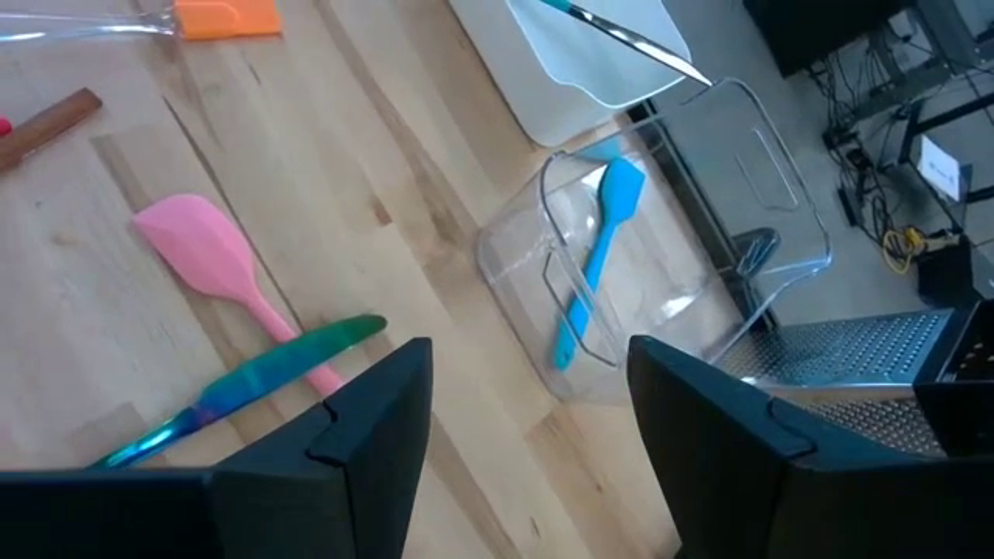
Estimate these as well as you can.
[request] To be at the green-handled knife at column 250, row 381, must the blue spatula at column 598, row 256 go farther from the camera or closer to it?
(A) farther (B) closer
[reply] B
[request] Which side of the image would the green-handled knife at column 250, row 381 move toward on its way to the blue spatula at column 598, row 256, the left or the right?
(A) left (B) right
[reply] B
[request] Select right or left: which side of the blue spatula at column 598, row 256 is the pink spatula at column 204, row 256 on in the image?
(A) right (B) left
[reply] B
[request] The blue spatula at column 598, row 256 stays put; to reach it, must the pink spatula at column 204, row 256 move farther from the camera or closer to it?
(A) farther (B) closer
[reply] A
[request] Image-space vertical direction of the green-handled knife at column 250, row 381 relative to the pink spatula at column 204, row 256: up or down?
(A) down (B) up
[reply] A
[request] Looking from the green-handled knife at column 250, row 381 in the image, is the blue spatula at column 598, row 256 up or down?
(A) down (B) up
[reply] B
